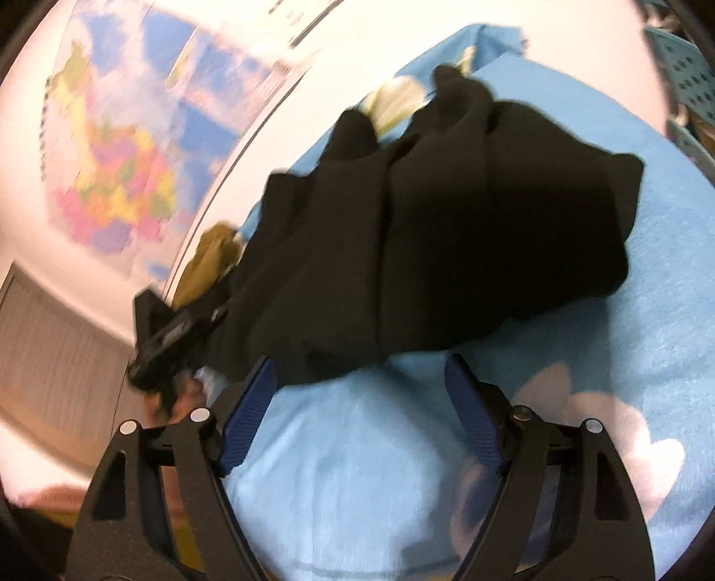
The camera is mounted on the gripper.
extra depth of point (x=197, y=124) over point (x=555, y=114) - 8.3 inches
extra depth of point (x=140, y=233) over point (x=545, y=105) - 15.9 inches
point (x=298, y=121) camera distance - 14.7 inches
